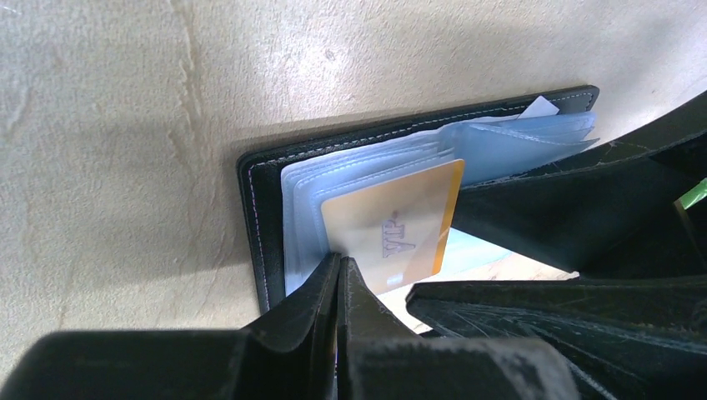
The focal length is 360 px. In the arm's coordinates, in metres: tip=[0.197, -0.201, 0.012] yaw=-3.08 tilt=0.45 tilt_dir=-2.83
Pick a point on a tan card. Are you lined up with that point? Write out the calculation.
Tan card: at (388, 220)
Spot straight below the gripper: (331, 246)
Gap right in the image ≈ 0.021 m
Gap up in the image ≈ 0.017 m
Image right, in the arm's axes = (cos(yaw), sin(yaw)) = (cos(-3.08), sin(-3.08)) = (-0.998, -0.062)
Image up, in the arm's axes = (-sin(yaw), cos(yaw)) = (0.062, -0.998)
Move = gap right · image right + gap up · image up = 0.021 · (-0.998, -0.062) + 0.017 · (0.062, -0.998) = (-0.020, -0.018) m
Target = tip + move = (0.197, -0.201) + (-0.020, -0.018) = (0.177, -0.219) m
Distance to move = √((-0.020)² + (-0.018)²) = 0.027 m
Lined up (within 0.02 m)? 0.027 ≥ 0.02, so no
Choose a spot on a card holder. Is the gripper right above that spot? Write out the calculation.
Card holder: at (261, 164)
Spot straight below the gripper: (331, 246)
Gap right in the image ≈ -0.023 m
Gap up in the image ≈ 0.054 m
Image right, in the arm's axes = (cos(yaw), sin(yaw)) = (cos(-3.08), sin(-3.08)) = (-0.998, -0.062)
Image up, in the arm's axes = (-sin(yaw), cos(yaw)) = (0.062, -0.998)
Move = gap right · image right + gap up · image up = -0.023 · (-0.998, -0.062) + 0.054 · (0.062, -0.998) = (0.026, -0.052) m
Target = tip + move = (0.197, -0.201) + (0.026, -0.052) = (0.223, -0.253) m
Distance to move = √(0.026² + (-0.052)²) = 0.058 m
Lined up (within 0.02 m)? 0.058 ≥ 0.02, so no
